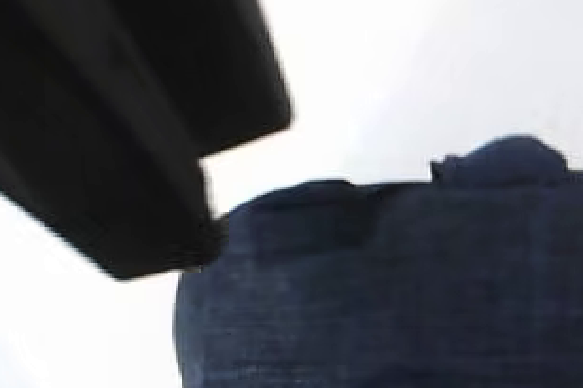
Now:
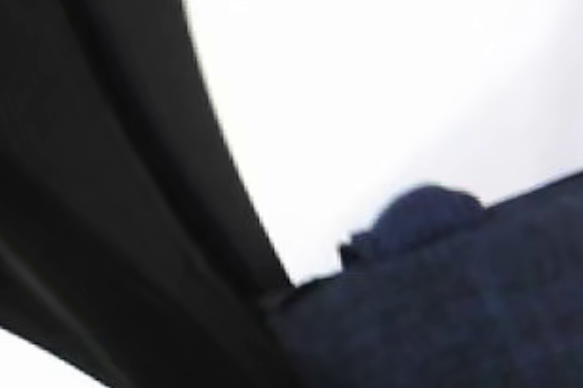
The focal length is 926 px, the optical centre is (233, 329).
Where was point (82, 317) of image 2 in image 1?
moved
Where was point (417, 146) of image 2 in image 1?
out of view
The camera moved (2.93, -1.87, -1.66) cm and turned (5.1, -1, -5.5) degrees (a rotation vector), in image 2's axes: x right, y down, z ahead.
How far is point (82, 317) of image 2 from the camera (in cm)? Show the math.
Match in image 1: it moved, so can't triangulate
Depth ~ 12.3 cm
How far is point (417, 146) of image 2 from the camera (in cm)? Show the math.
Match in image 1: out of view, so can't triangulate
Depth ~ 42.6 cm
